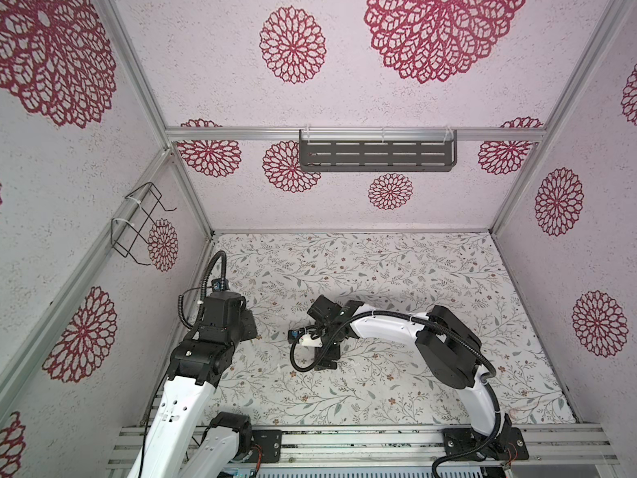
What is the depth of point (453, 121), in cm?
93.9
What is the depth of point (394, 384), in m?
0.852
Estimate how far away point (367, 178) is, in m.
1.103
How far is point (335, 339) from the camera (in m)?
0.776
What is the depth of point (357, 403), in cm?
82.0
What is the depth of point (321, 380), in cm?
86.2
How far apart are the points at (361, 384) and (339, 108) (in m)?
0.805
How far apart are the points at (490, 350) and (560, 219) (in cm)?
45.5
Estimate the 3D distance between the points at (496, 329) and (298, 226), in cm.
81.9
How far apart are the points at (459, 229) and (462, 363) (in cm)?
85.5
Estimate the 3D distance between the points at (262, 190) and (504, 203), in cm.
92.6
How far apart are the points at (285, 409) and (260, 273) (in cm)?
48.0
